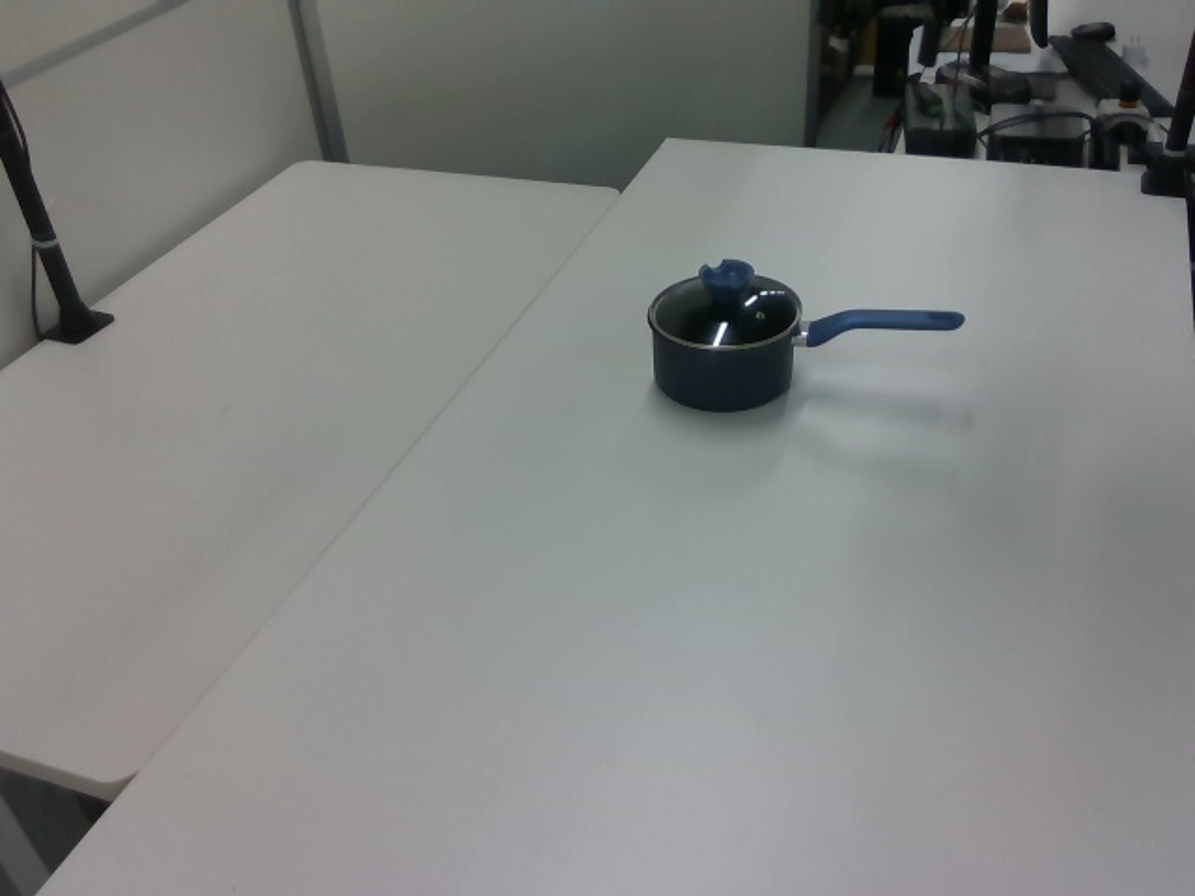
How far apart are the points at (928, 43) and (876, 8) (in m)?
0.09
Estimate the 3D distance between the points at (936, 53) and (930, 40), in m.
0.01
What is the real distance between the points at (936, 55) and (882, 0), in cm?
10.0
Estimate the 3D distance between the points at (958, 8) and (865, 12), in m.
0.10
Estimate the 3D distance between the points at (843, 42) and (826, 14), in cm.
3.0
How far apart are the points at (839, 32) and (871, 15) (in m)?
0.03
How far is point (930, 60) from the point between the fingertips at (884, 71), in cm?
4.6
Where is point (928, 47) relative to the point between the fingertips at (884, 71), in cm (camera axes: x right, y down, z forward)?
4.2, -2.2, -0.4
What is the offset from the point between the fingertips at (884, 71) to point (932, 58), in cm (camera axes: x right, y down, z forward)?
4.7, -1.2, -0.1
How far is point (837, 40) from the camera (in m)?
1.06
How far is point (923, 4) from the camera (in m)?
1.07
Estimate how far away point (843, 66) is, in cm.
107.3
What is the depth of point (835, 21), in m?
1.04
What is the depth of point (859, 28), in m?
1.05
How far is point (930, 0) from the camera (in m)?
1.05
